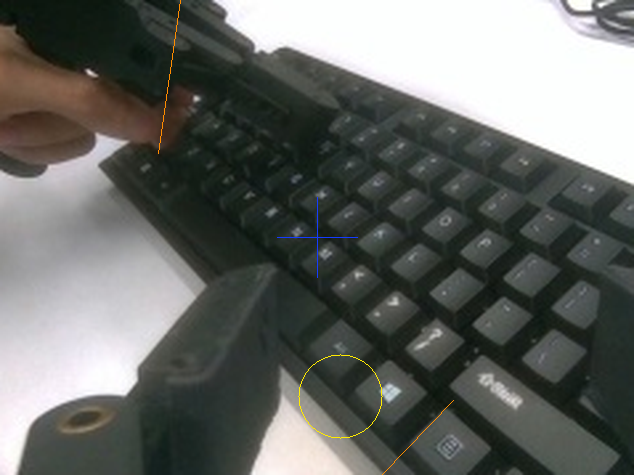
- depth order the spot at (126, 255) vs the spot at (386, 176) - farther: spot at (126, 255)
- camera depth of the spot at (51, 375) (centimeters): 23.9
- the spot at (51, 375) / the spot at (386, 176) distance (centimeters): 15.4
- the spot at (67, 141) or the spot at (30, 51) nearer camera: spot at (30, 51)
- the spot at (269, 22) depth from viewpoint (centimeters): 44.0
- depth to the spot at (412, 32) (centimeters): 36.4
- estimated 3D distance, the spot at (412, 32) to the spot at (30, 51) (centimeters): 21.9
